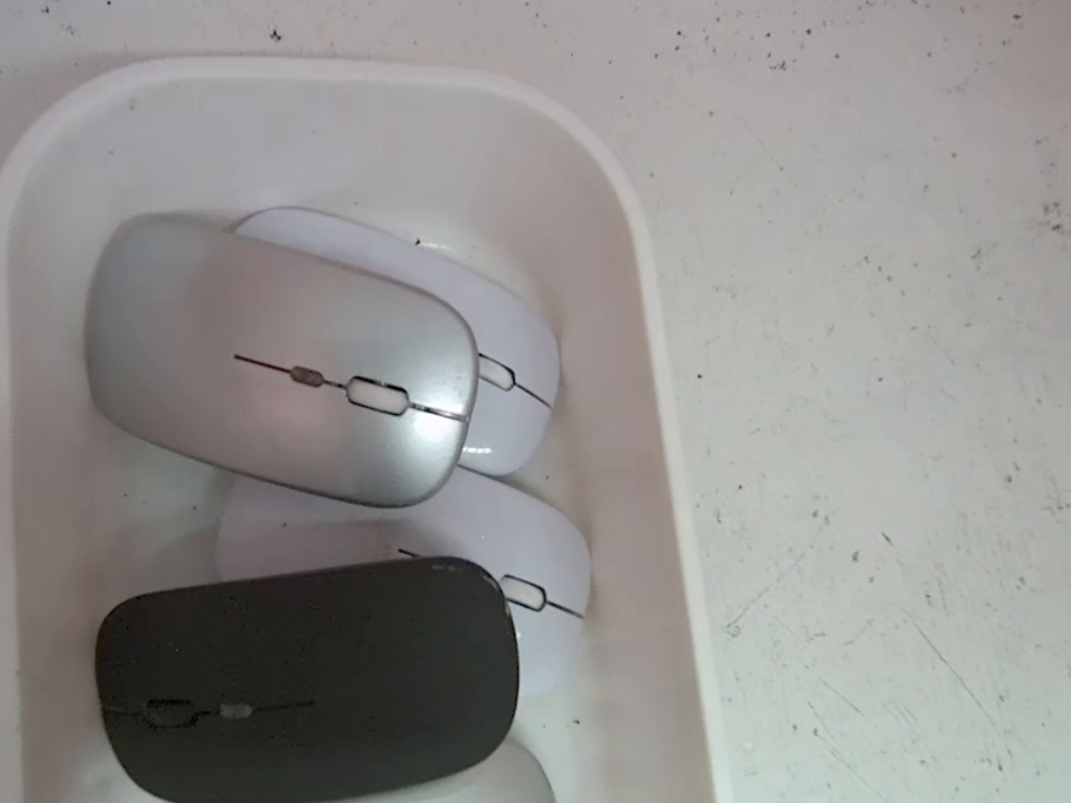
### Which way, left or right in the image, would the white mouse located at (514, 338) be shoved if the matte black mouse located at (319, 686) were pushed straight into it?
right

### Split the photo with one vertical cut so the white mouse located at (514, 338) and the matte black mouse located at (319, 686) land in different parts: is the matte black mouse located at (319, 686) in the left or right part?
left

